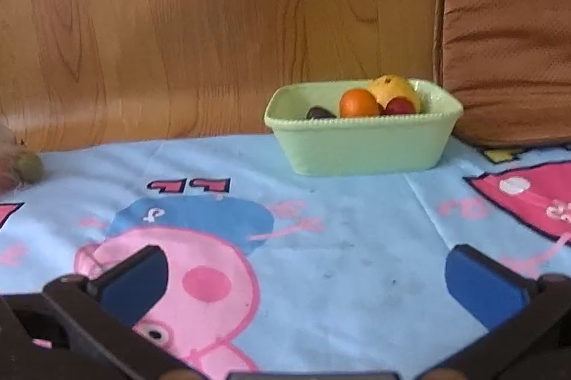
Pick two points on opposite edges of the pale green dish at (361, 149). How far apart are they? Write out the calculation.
Actual size ≈ 15.4 cm
Opposite edges: (271, 131), (455, 123)
Size in pixels = √((455 − 271)² + (131 − 123)²) = 184 px
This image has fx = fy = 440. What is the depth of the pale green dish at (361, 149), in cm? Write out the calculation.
Distance from the camera = focal length × actual size / size in pixels = 440 × 15.4 / 184 = 36.8 cm
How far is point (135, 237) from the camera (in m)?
0.30
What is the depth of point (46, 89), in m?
0.52
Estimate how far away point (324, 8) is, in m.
0.51
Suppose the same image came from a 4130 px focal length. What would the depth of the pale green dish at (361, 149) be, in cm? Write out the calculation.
Distance from the camera = focal length × actual size / size in pixels = 4130 × 15.4 / 184 = 345.7 cm
